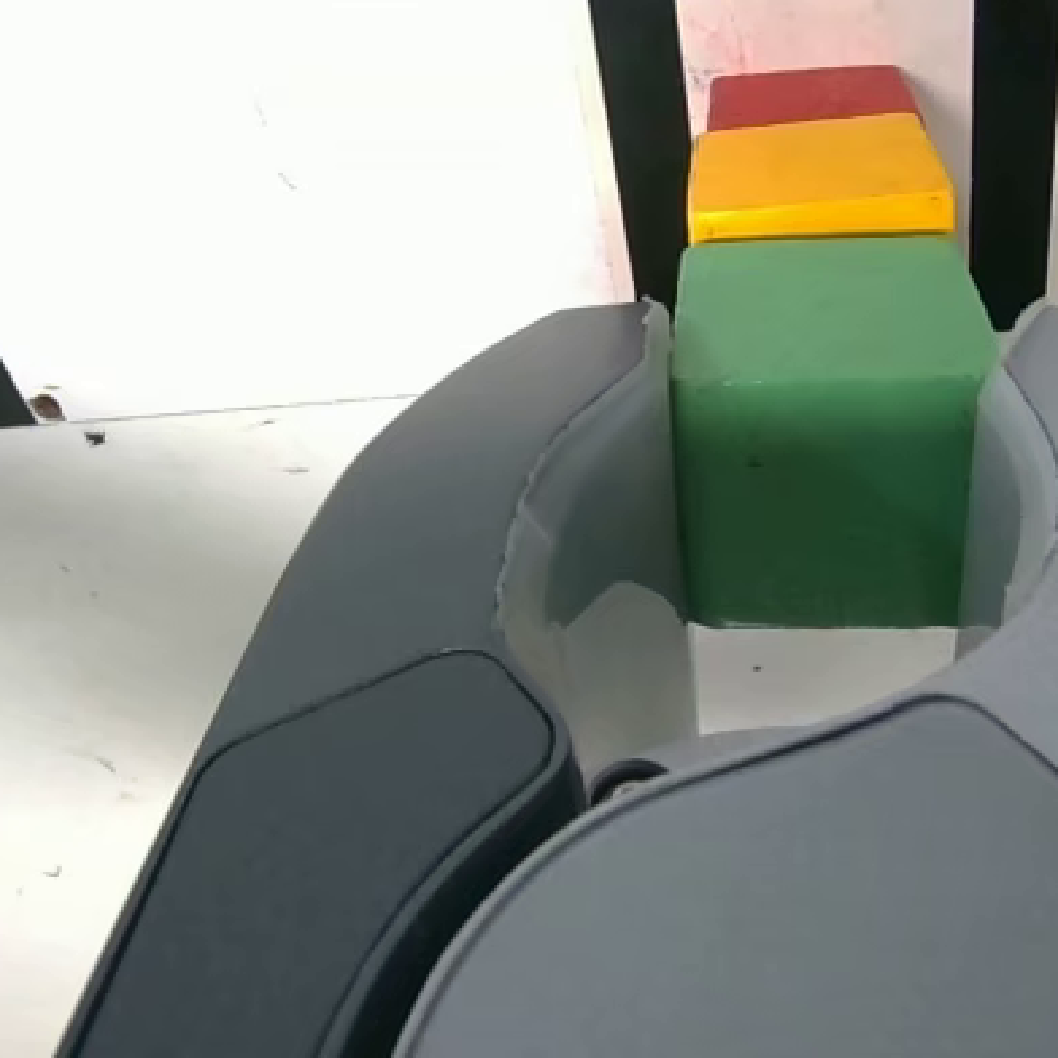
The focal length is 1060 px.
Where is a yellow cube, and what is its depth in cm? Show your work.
Pixel: (835, 174)
Opposite edges: (690, 181), (946, 173)
Apparent span = sqrt((946 - 690)**2 + (181 - 173)**2) = 256 px
True span ~ 4.0 cm
Distance = focal length * true span / apparent span = 1060 * 4.0 / 256 = 16.6 cm
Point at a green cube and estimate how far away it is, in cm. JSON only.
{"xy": [829, 357], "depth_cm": 12.0}
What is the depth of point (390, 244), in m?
0.252
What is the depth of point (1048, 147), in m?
0.232
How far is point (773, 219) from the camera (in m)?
0.158
